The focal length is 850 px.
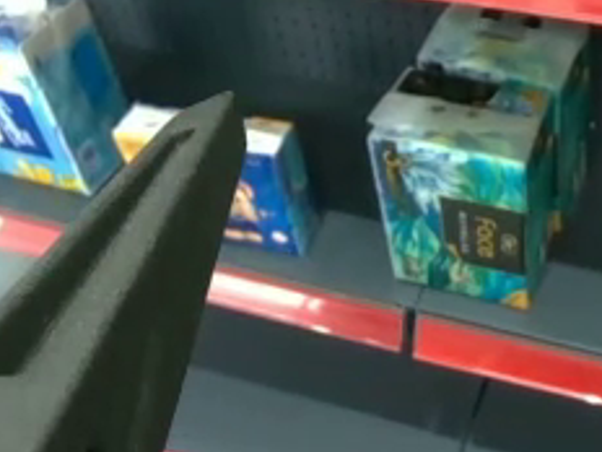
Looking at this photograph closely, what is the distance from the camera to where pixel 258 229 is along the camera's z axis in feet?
2.731

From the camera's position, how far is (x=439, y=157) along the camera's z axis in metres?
0.660

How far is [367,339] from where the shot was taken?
0.803m

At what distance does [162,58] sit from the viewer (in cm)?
107.2

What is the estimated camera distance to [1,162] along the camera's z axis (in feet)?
3.110

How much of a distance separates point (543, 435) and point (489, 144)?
0.529 metres

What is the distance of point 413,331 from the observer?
0.780m

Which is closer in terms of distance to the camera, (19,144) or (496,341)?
(496,341)

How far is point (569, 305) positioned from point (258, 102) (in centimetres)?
44.4

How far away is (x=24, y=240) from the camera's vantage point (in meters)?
0.935

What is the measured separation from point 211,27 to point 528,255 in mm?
489

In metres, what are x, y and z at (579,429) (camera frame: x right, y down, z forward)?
(0.345, 0.255, 1.030)

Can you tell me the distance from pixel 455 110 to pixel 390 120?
5.3cm

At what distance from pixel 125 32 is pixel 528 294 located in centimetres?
60.4

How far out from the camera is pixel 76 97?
2.883 feet

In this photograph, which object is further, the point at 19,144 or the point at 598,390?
the point at 19,144

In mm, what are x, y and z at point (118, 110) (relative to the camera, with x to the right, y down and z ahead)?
(-177, -119, 932)

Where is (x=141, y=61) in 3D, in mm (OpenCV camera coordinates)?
(-180, -197, 1075)

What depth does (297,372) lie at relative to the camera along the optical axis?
1.156 m

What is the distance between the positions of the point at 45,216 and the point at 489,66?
18.40 inches
